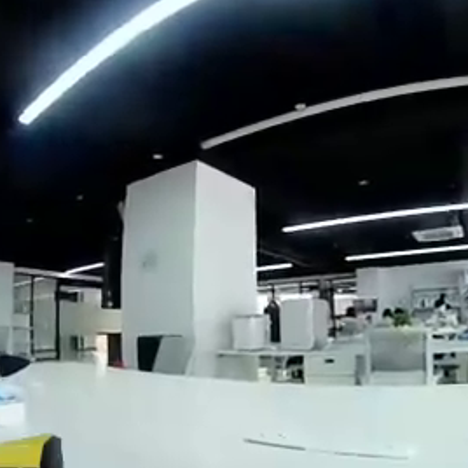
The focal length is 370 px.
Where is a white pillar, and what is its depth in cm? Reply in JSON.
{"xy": [189, 243], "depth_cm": 341.4}
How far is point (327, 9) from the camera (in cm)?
190.6
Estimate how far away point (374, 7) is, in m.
1.858
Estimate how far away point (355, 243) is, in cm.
567.4
